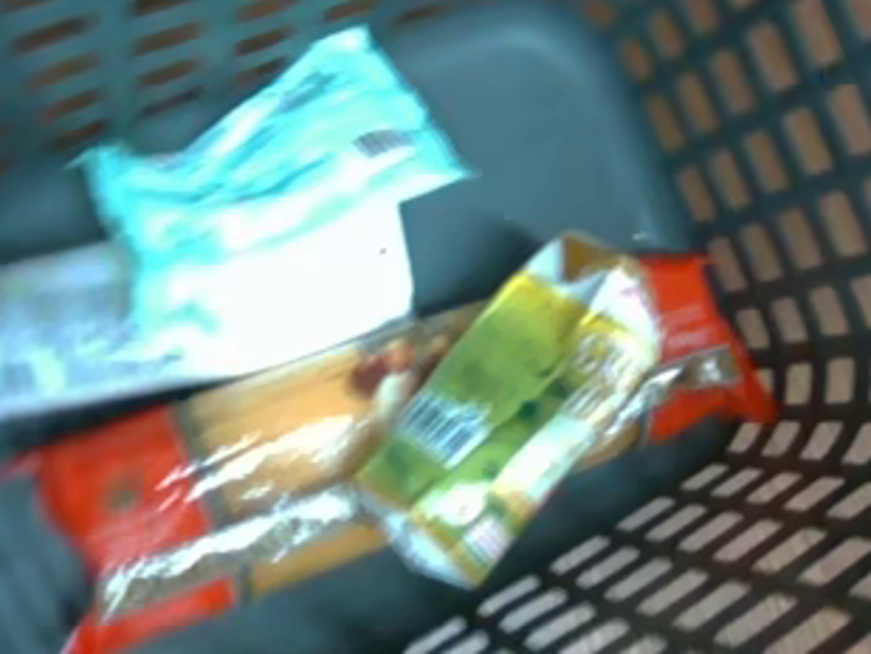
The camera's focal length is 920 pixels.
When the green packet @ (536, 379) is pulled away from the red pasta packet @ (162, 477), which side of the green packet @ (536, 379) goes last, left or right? left
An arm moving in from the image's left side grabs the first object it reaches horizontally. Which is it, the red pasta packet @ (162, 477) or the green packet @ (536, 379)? the red pasta packet
